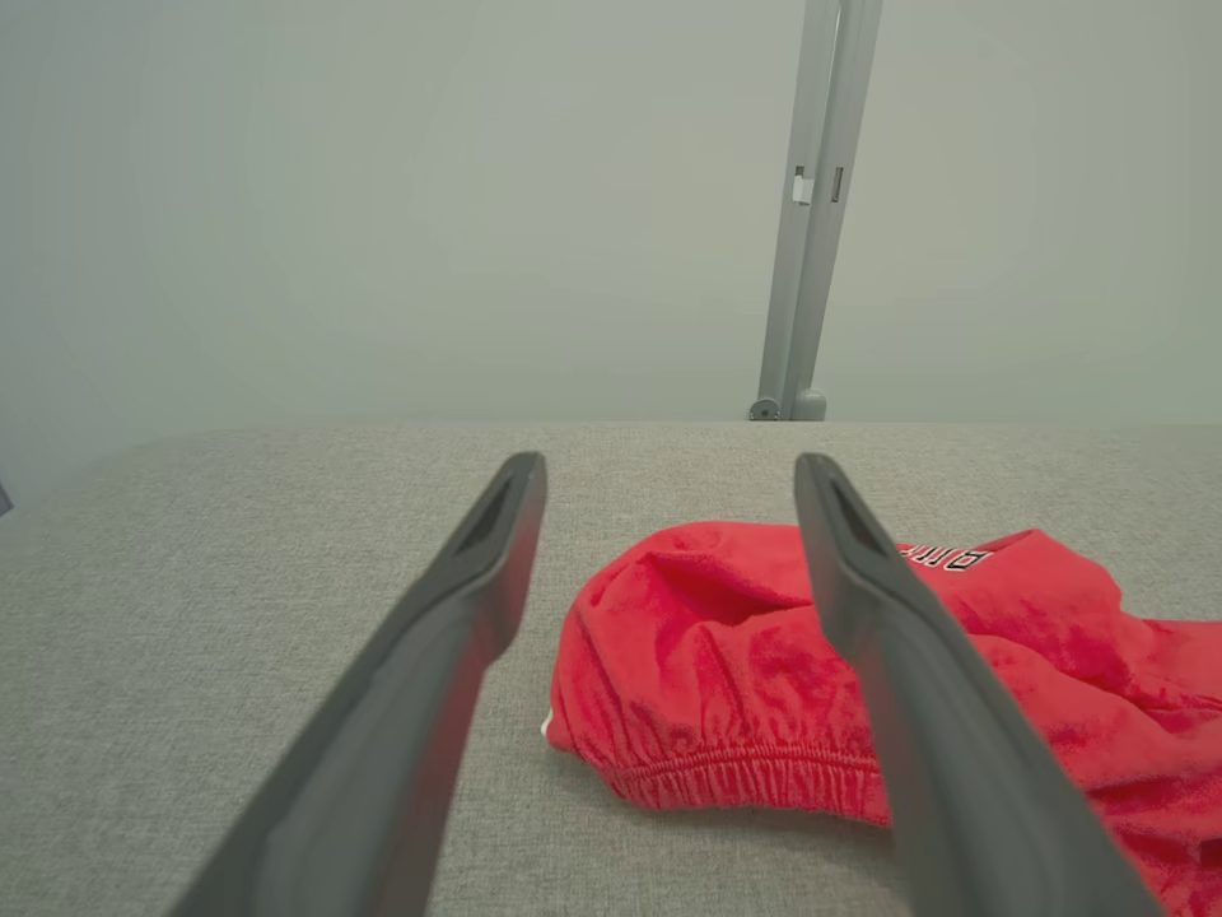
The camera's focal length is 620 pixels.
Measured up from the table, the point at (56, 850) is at 0.0 cm.
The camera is 20.7 cm above the table.
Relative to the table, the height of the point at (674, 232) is 6.6 cm.
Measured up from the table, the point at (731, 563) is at 5.2 cm.
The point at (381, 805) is 14.8 cm above the table.
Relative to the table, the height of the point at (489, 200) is 9.5 cm.
